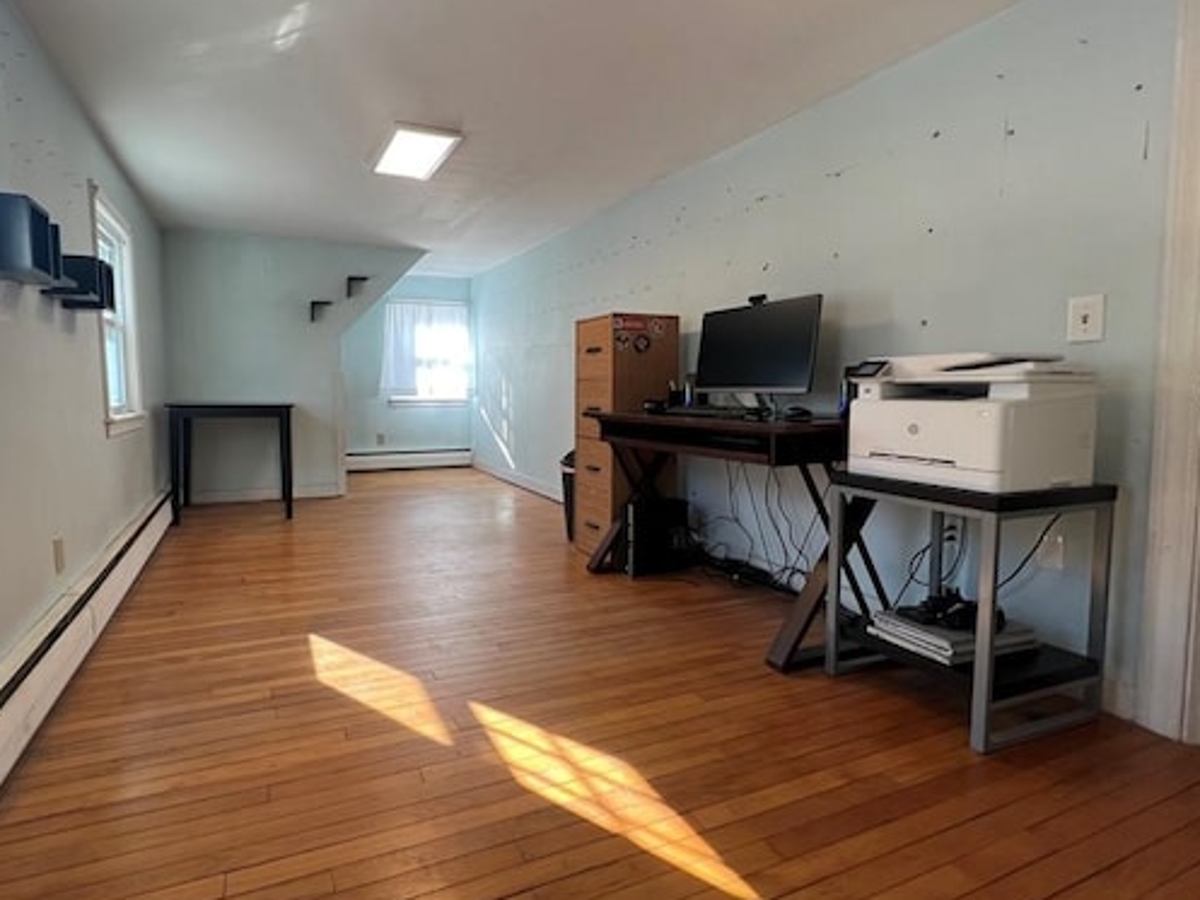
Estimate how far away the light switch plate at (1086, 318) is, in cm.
185.6
